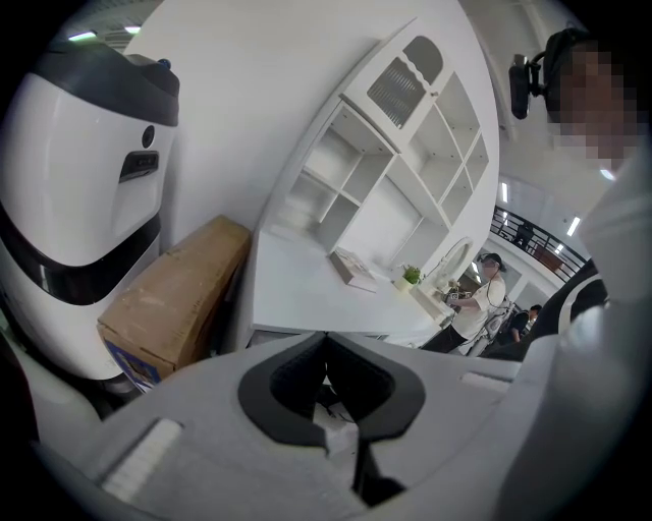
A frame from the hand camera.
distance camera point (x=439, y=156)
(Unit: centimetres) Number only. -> 71.8
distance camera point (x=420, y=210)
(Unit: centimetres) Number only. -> 95.7
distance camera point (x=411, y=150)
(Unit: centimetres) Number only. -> 74.2
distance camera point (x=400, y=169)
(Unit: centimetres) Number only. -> 61.6
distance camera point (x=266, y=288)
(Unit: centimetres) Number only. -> 30.0
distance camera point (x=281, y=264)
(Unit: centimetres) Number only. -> 41.0
